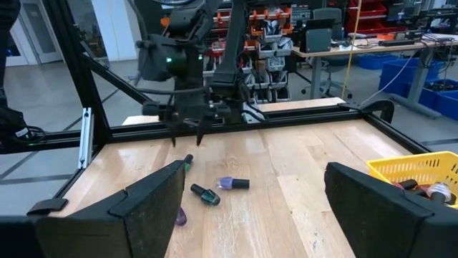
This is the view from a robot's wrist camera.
Depth estimate for the cap at column 240, row 183, please.
1) 89 centimeters 2) 42 centimeters
=> 2
wrist view, how much up or down to line the jaws with the cap at column 240, row 183?
1) 19 centimeters up 2) 19 centimeters down
=> 2
